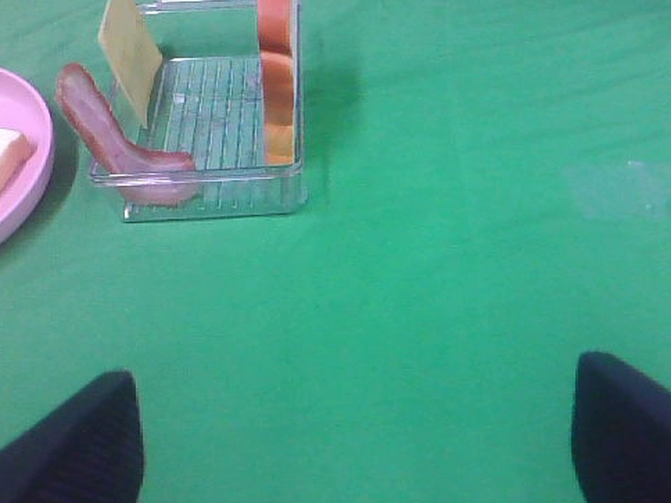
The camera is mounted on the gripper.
Prompt: Estimate depth: the spot at pixel <394, 297>. (Unit: inches) Leave out the unit.
Response: 16

Prompt: Tell me the distance between the spot at pixel <497, 179> and the spot at pixel <42, 171>. (Unit: inches) Leave out the unit.
Response: 12

Prompt: Which is more close to camera, the spot at pixel <466, 369> or the spot at pixel <497, 179>?
Response: spot at pixel <466, 369>

Prompt: Straight-line distance, the spot at pixel <394, 297> to the spot at pixel <355, 191> in inches? Leave out the unit.
Response: 4

Prompt: Camera-wise, the spot at pixel <194, 452> or the spot at pixel <355, 191>, which is closer?
Response: spot at pixel <194, 452>

Prompt: Distance of the spot at pixel <53, 187> from camera < 26in?
Response: Yes

